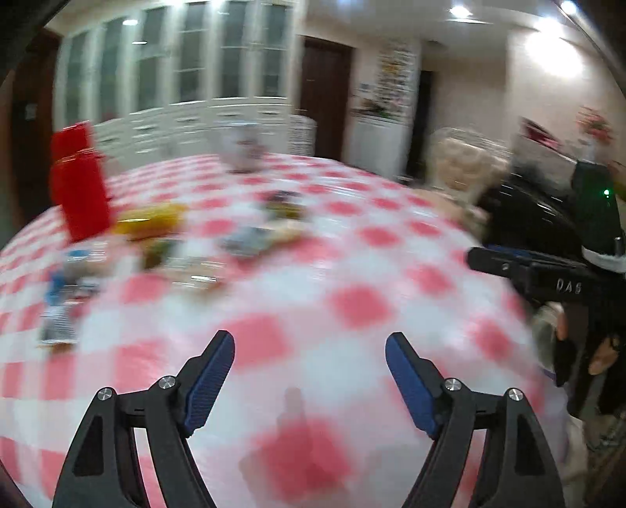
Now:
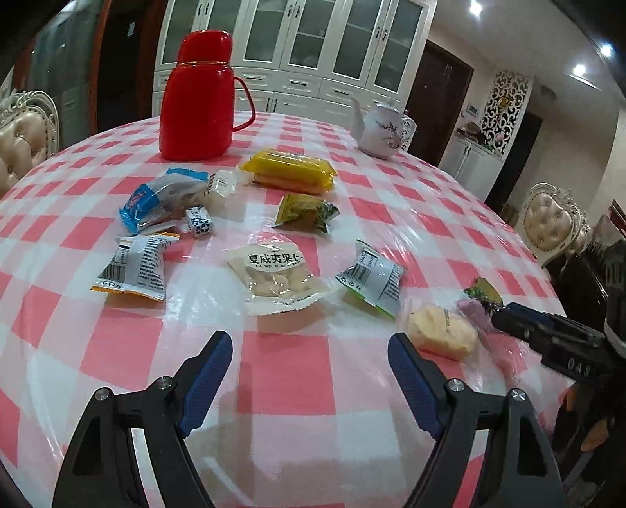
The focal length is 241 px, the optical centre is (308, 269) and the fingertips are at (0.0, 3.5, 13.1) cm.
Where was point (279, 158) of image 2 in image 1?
[138, 215]
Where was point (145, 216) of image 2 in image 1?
[58, 293]
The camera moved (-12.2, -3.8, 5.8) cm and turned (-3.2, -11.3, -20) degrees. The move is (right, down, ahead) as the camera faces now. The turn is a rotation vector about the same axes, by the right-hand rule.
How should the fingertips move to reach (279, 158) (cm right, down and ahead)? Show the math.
In image 1: (138, 215)
Lens distortion: too large to triangulate
Estimated depth ≈ 29.2 cm
Right of the camera ≈ -3.7 cm
Down from the camera ≈ -14.6 cm
From the fingertips = (right, down, depth) - fingertips = (-3.7, -14.6, 29.2) - (0.0, 3.5, 13.1) = (-3.7, -18.1, 16.1) cm
Is that point where the fingertips would close? no
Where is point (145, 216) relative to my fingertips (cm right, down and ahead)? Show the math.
In image 1: (58, 293)
Lens distortion: too large to triangulate
Estimated depth ≈ 18.2 cm
Right of the camera ≈ -15.1 cm
Down from the camera ≈ -4.8 cm
From the fingertips = (right, down, depth) - fingertips = (-15.1, -4.8, 18.2) - (0.0, 3.5, 13.1) = (-15.1, -8.3, 5.1) cm
Is that point where the fingertips would close? no
